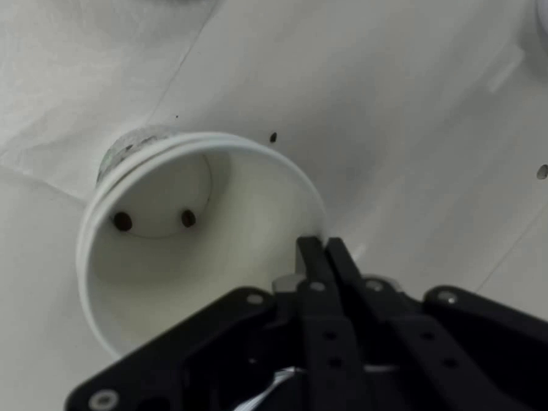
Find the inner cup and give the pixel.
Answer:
(238, 221)

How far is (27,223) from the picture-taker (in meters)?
0.236

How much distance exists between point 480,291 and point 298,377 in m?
0.370

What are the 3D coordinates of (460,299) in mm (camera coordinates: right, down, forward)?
(49, 25, 122)

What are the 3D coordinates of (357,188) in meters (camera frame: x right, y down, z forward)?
(0.059, -0.012, 0.324)

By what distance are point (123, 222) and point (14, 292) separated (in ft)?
0.240

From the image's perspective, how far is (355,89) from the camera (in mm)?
297

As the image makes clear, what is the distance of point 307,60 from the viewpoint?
0.276m

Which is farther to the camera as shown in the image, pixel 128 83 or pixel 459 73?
pixel 459 73

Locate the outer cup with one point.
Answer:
(131, 149)

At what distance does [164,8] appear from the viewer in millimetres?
231

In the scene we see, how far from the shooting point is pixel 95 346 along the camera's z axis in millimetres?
277

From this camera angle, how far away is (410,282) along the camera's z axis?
0.376 m

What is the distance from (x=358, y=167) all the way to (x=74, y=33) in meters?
0.196

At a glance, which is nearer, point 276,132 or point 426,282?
point 276,132

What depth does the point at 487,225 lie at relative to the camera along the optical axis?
0.392 meters

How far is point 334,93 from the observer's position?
29.2 cm

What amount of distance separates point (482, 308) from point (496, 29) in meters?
0.279

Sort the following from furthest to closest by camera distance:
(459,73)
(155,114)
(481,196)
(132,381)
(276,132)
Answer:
(481,196), (459,73), (276,132), (155,114), (132,381)
